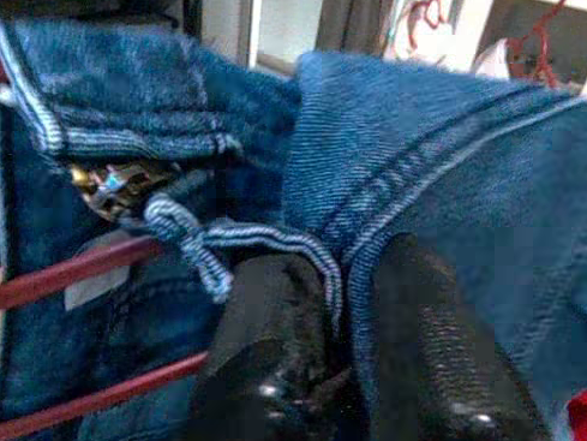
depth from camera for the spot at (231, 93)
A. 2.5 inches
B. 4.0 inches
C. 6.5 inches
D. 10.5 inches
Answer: B
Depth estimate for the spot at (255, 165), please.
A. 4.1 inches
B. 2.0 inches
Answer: A
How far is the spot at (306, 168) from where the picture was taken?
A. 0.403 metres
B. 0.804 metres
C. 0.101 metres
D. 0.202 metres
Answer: C
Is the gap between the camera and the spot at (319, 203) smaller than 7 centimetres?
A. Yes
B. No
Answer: B
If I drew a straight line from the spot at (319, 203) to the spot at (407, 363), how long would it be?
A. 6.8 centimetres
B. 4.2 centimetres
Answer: B
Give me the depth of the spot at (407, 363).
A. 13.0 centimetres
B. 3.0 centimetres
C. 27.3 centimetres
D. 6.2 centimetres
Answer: D
